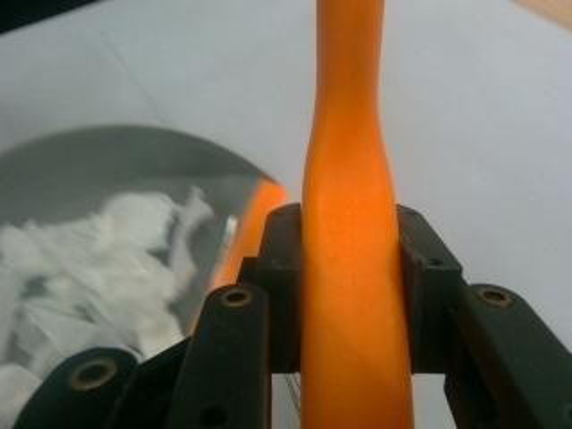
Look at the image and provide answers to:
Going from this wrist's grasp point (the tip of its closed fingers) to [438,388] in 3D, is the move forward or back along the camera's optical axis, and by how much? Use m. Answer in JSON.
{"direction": "forward", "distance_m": 0.056}

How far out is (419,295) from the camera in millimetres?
74

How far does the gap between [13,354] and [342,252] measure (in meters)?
0.19

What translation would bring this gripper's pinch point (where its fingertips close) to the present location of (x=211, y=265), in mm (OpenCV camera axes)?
(-54, 21, 100)

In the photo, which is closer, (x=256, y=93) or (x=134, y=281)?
(x=134, y=281)

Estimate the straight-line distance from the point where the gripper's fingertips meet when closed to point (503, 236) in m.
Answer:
0.14

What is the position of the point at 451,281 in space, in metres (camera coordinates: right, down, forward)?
(0.032, 0.013, 0.073)

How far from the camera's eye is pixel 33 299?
20.7 centimetres

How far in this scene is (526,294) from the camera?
186mm

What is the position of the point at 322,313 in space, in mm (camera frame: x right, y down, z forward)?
(7, 20, 78)

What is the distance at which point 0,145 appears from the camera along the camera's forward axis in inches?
10.68

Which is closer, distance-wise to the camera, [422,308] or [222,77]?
[422,308]

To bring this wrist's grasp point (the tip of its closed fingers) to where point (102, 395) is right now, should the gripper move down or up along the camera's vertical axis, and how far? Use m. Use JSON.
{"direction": "down", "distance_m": 0.018}

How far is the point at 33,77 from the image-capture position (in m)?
0.31

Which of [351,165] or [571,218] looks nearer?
[351,165]

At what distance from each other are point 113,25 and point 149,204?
0.20 meters

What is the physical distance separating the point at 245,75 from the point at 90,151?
0.391ft

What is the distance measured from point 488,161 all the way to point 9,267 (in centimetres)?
28.1

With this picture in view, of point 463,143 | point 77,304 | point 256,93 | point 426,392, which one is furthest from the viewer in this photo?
point 256,93

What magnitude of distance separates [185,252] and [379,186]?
0.489 feet

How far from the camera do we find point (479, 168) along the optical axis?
22.8 centimetres

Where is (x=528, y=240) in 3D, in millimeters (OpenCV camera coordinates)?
(130, 14, 201)

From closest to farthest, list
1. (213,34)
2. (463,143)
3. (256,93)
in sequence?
1. (463,143)
2. (256,93)
3. (213,34)

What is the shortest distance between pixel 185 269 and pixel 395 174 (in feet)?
0.44

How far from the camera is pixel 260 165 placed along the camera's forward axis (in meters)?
0.24

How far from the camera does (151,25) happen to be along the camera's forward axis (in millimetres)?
333

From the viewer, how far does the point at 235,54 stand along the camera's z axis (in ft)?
0.99
